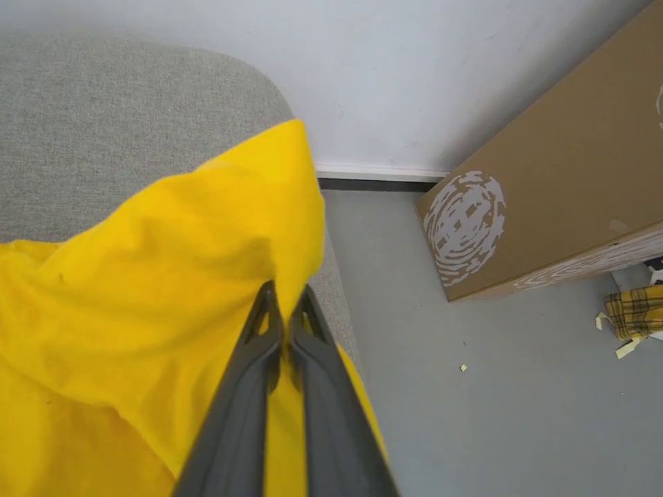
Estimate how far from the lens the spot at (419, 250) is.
About 75.8 cm
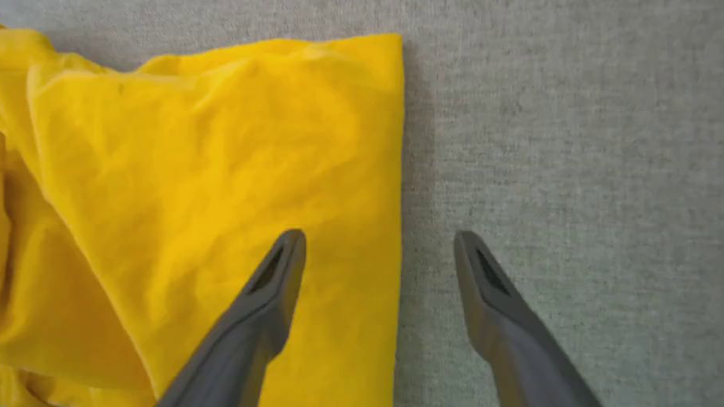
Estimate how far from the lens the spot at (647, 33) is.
About 11.6 cm
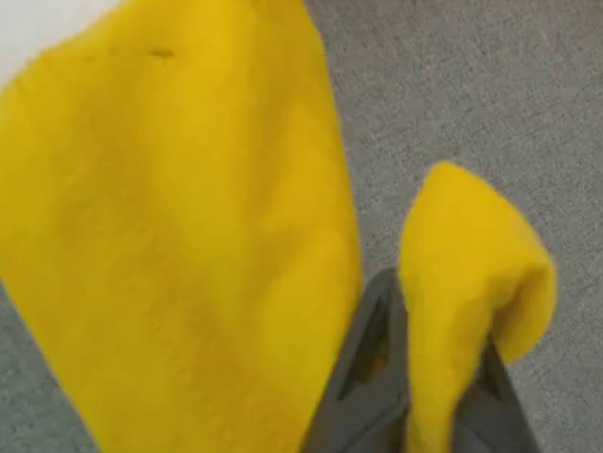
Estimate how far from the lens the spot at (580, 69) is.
About 23.4 cm
